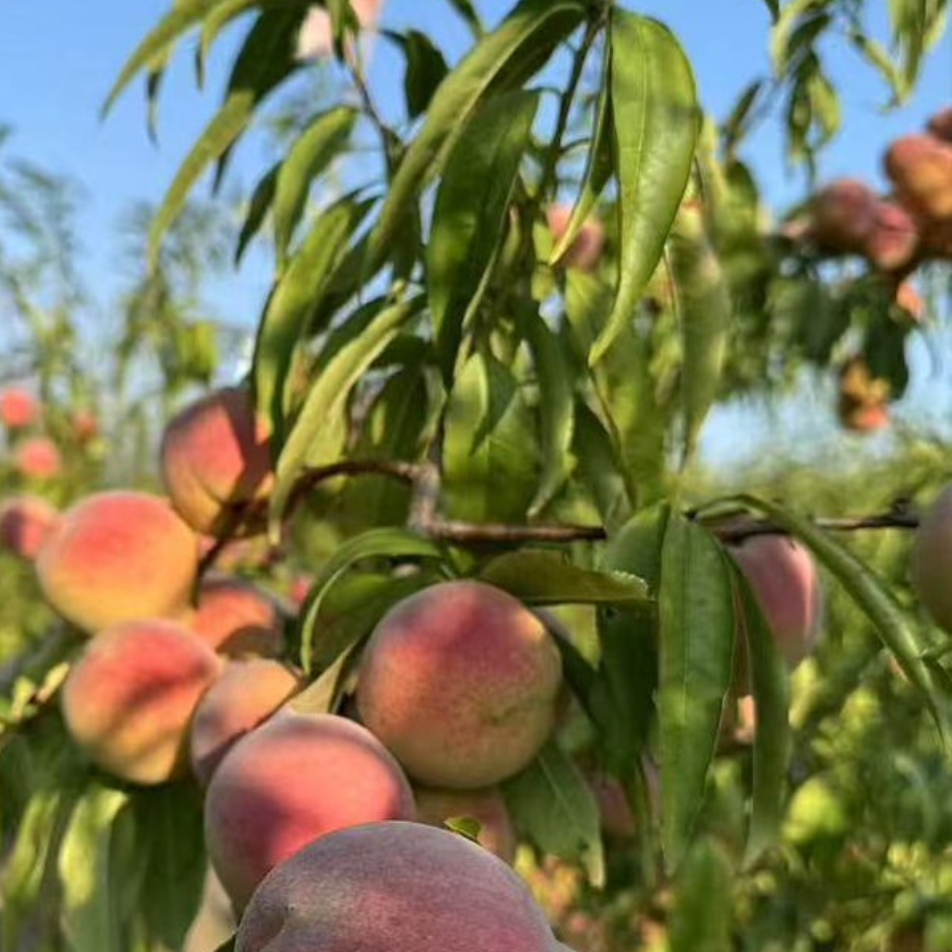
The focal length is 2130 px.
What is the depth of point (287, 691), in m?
0.825
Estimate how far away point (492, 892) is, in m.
0.604
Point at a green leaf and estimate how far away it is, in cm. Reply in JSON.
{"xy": [691, 674], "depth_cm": 70.7}
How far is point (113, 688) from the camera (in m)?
0.892
